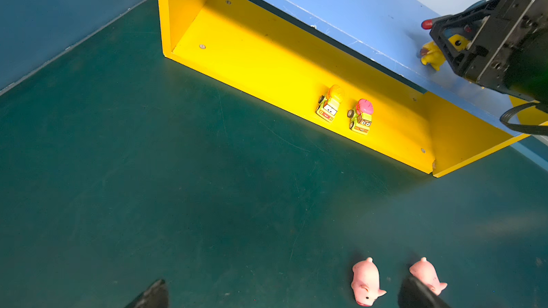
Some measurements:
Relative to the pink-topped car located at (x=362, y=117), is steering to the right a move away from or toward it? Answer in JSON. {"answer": "toward"}
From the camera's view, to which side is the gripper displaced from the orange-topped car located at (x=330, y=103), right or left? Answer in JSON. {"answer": "left"}
